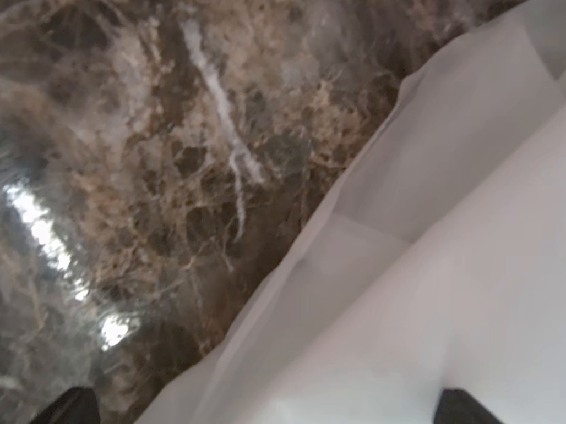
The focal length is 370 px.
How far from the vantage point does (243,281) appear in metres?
0.124

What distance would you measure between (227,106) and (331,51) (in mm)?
35

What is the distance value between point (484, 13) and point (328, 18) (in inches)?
2.00

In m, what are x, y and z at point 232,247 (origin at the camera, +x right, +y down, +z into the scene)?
(-0.017, 0.011, 0.120)

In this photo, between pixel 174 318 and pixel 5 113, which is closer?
pixel 5 113

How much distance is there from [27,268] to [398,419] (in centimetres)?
11.6

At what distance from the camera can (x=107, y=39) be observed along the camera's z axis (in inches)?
3.78

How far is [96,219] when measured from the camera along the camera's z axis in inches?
4.27

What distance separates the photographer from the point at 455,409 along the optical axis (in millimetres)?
89

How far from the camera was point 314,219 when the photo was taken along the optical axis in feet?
0.402

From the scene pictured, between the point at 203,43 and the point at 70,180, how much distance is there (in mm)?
53

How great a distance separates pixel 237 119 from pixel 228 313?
0.061 meters

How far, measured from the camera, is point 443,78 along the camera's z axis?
0.390ft

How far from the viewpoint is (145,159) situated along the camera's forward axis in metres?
0.107

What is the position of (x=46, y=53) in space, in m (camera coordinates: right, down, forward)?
(-0.063, -0.039, 0.094)

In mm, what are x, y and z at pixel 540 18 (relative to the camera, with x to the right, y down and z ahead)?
(82, -58, 120)

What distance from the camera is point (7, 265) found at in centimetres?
10.7

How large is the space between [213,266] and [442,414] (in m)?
0.074

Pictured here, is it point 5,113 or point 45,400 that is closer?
point 5,113

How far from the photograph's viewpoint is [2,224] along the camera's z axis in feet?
0.339
